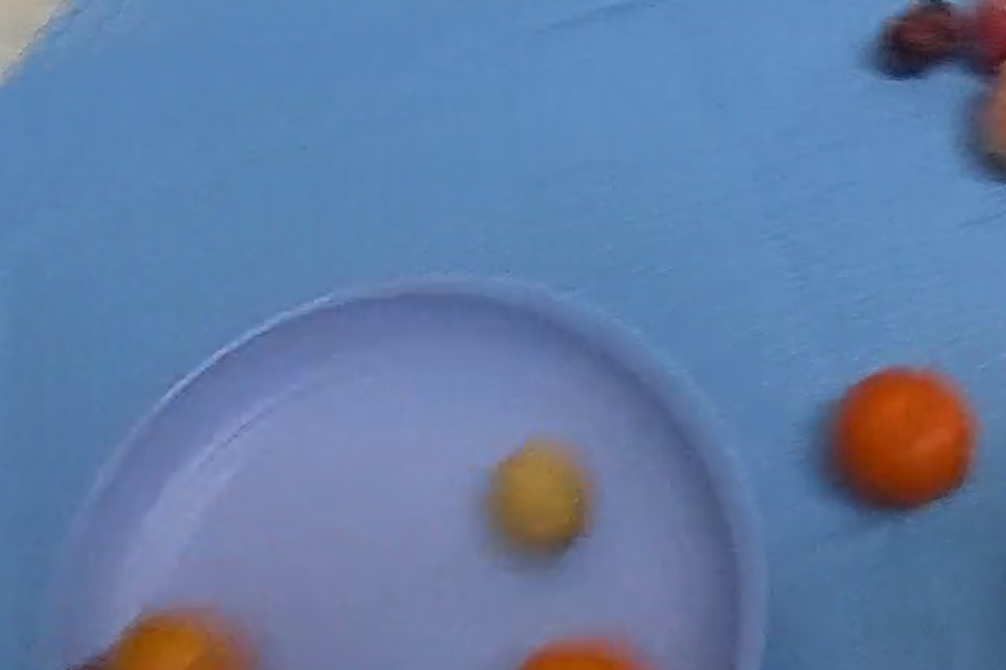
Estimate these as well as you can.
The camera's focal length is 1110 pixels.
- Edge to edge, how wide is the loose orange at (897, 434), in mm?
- around 38 mm
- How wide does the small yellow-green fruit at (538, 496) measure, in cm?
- around 2.7 cm
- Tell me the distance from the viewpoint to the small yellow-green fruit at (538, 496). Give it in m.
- around 0.285 m
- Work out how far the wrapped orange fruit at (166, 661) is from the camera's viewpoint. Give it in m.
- around 0.260 m
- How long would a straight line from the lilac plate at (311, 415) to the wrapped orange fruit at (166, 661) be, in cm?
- around 9.0 cm
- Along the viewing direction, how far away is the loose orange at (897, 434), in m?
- around 0.276 m
